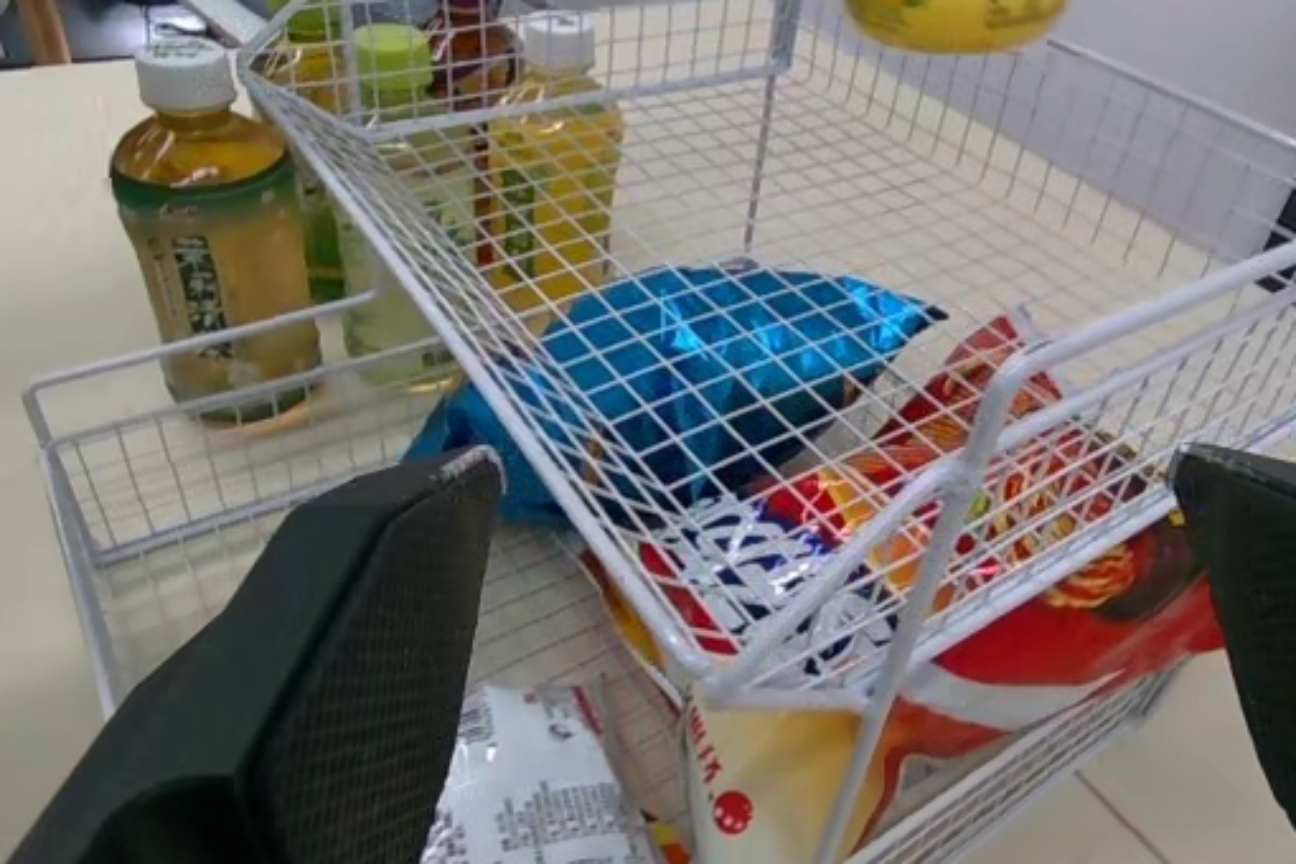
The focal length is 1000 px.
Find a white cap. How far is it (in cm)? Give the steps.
Pixel: (184, 74)
Edges: (185, 39), (185, 110)
Apparent span = 110 - 39 = 71 px
Real span: about 2.5 cm
Depth = focal length * real span / apparent span = 1000 * 2.5 / 71 = 35.2 cm
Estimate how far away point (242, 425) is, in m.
0.40
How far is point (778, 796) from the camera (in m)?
0.24
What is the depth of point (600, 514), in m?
0.16
